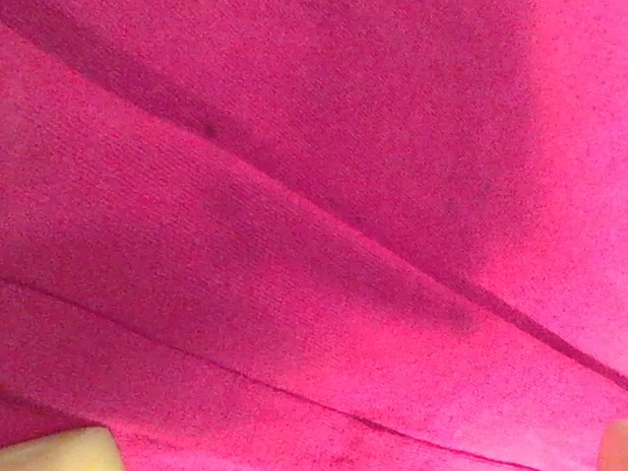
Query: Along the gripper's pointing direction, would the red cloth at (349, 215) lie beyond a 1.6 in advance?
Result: no
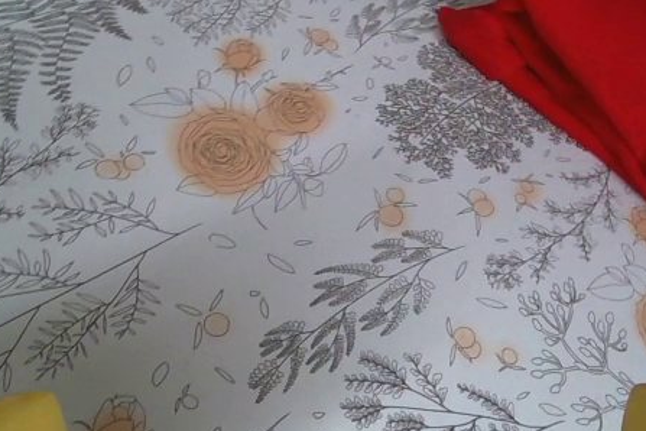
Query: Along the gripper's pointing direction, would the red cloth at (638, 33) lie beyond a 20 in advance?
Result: no
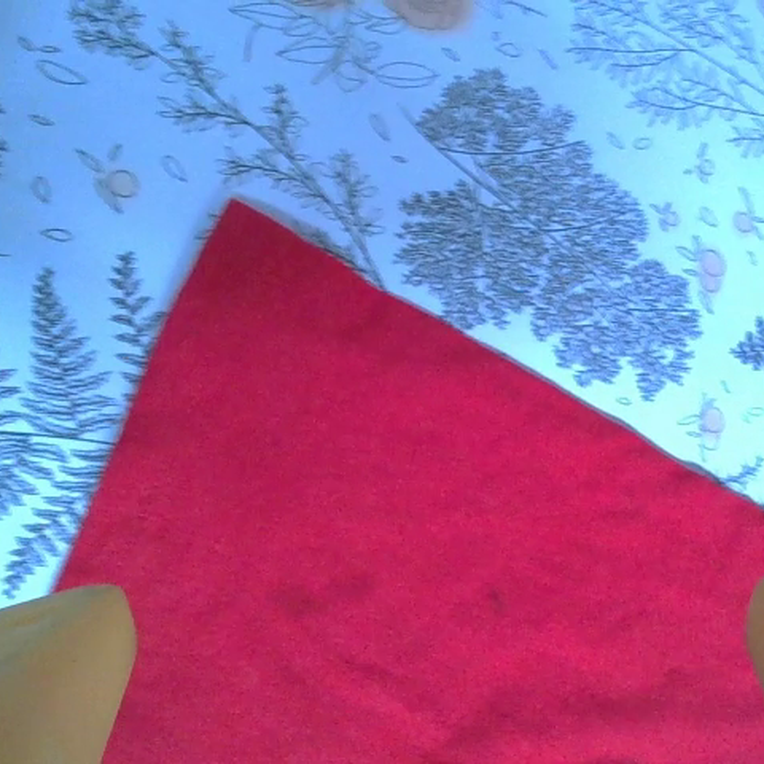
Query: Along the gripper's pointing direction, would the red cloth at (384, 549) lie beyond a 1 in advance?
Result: yes
